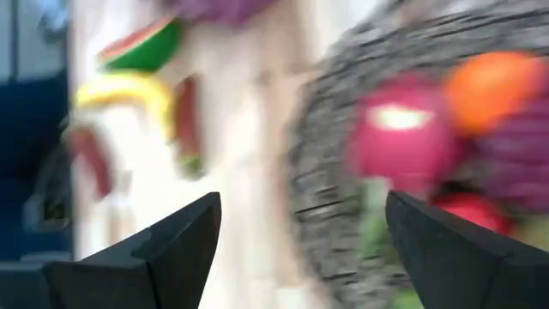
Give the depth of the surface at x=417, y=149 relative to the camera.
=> 221 millimeters
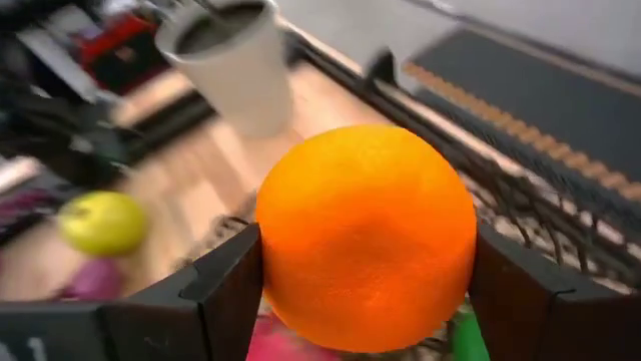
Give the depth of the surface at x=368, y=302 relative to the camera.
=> 88 millimeters
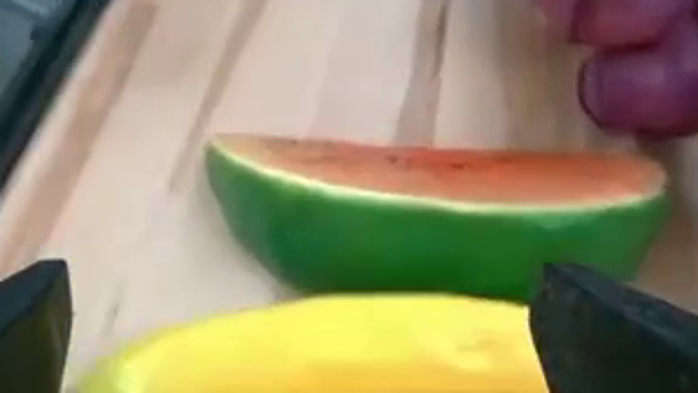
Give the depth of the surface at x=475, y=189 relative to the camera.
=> 225 millimeters
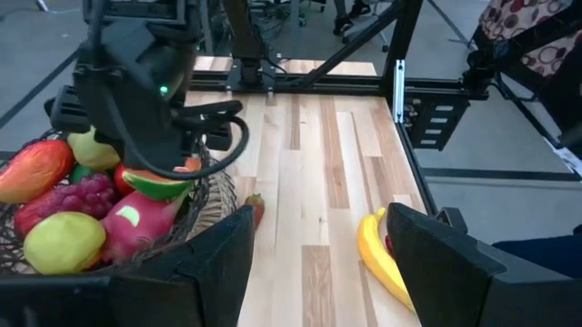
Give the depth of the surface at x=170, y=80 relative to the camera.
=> 226 millimeters
